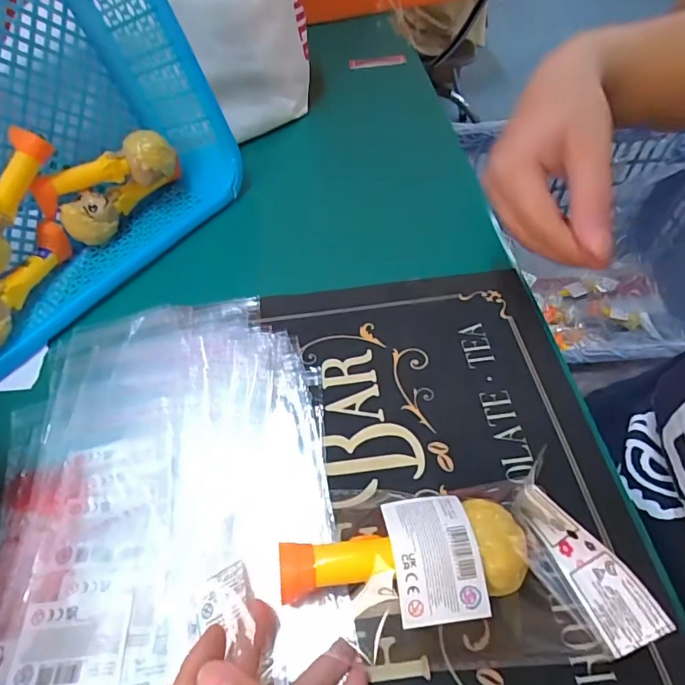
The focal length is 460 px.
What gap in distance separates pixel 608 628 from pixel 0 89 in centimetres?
52.5

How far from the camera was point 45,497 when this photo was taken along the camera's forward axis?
0.954 feet

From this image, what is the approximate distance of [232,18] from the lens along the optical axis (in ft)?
1.43

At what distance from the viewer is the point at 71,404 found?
328mm

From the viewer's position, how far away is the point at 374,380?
32.6 centimetres

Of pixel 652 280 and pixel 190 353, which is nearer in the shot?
pixel 190 353

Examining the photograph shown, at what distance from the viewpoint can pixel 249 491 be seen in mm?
285

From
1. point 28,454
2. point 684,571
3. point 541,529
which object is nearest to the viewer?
point 541,529

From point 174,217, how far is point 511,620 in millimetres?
396

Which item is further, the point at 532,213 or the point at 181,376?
the point at 181,376

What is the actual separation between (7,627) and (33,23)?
16.78 inches

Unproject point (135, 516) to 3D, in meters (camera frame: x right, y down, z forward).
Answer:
(-0.123, 0.102, 0.277)

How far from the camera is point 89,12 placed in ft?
1.23

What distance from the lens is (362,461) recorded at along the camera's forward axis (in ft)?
0.97

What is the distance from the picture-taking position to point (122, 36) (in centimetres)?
38.2

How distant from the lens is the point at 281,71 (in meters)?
0.48

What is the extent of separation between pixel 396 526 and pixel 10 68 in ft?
1.44

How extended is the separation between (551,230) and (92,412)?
320 millimetres

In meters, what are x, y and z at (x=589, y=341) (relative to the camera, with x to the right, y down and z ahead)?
(0.583, -0.005, 1.115)

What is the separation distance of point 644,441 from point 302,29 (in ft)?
1.64

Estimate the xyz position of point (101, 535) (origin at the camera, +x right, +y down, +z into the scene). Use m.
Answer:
(-0.140, 0.112, 0.273)

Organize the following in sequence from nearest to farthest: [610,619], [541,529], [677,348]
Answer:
[610,619]
[541,529]
[677,348]

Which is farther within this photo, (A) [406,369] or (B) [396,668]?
(A) [406,369]
